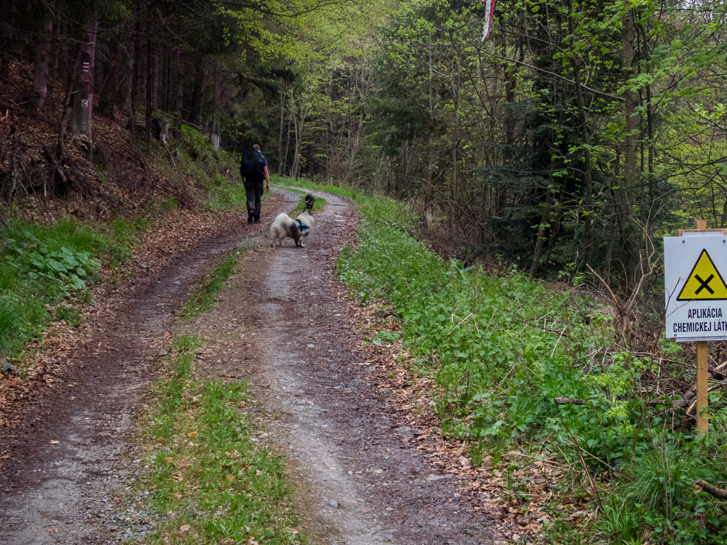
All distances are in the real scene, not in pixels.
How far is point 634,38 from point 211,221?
12.4 metres

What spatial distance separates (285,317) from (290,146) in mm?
40843

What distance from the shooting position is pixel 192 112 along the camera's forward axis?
26.0 meters

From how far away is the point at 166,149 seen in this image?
815 inches

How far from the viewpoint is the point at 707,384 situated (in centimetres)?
418

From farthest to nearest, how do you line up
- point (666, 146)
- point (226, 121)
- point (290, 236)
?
1. point (226, 121)
2. point (290, 236)
3. point (666, 146)

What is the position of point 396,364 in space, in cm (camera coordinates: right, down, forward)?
(43, 119, 806)

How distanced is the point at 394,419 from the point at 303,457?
1.31m

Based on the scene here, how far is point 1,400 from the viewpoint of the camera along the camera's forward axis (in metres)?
6.67

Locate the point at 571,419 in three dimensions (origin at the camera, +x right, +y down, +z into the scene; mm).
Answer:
(1778, 1256, 5219)

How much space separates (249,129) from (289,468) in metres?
32.1

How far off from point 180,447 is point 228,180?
21.6 meters

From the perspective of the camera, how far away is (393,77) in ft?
71.2

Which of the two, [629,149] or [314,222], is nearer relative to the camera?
[629,149]

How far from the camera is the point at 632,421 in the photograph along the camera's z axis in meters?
4.84

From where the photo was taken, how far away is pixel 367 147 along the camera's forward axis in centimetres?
3759

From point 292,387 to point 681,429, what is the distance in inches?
167

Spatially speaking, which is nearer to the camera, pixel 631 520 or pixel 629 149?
pixel 631 520

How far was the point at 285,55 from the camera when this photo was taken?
18959 millimetres

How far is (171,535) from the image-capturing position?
4475mm

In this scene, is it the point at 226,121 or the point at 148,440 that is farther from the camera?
the point at 226,121

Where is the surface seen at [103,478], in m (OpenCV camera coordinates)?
(-2.13, 1.70, 5.36)

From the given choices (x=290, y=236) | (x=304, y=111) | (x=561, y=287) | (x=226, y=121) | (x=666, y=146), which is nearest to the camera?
(x=561, y=287)
